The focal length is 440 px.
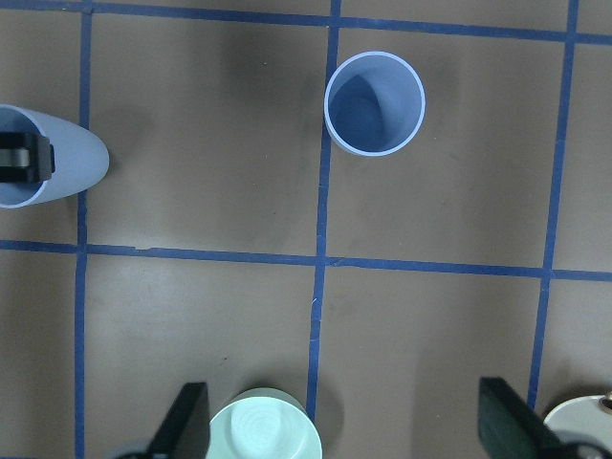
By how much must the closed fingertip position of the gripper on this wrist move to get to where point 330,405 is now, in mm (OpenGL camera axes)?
(12, -131, -315)

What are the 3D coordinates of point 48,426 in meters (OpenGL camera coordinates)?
(-0.279, -0.212, -0.474)

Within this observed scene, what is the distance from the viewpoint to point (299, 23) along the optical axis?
43.4cm

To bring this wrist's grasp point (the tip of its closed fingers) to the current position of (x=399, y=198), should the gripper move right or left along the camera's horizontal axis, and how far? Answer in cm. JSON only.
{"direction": "right", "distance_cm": 8.1}

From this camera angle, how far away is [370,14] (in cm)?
43.4

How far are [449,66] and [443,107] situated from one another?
1.58 inches

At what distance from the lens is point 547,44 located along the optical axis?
1.436ft

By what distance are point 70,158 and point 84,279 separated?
0.519 ft

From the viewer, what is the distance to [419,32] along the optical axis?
1.430 ft

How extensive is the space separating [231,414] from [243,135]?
0.293 m

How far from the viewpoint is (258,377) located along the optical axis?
47.1 cm

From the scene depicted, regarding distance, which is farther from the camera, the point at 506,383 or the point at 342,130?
the point at 342,130

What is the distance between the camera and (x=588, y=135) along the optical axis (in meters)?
0.447

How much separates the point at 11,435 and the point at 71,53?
40.7 centimetres

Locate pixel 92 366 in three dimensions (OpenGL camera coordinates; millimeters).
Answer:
(-227, -145, -468)

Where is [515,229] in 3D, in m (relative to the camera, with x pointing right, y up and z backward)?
(0.214, 0.001, -0.457)

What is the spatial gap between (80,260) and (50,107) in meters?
0.155

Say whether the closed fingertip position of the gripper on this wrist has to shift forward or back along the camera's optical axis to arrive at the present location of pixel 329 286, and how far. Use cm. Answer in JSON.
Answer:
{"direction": "forward", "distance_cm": 30.1}

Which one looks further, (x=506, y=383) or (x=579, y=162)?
(x=579, y=162)

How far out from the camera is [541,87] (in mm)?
442

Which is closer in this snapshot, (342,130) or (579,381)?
(342,130)

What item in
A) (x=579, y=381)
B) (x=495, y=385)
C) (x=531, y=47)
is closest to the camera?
(x=495, y=385)

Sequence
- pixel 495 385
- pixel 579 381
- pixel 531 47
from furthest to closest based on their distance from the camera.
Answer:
1. pixel 579 381
2. pixel 531 47
3. pixel 495 385

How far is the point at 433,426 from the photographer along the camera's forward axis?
0.479 m

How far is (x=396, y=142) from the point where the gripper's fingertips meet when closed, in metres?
0.258

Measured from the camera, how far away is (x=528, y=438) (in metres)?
0.112

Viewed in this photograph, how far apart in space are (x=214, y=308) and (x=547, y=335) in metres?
0.352
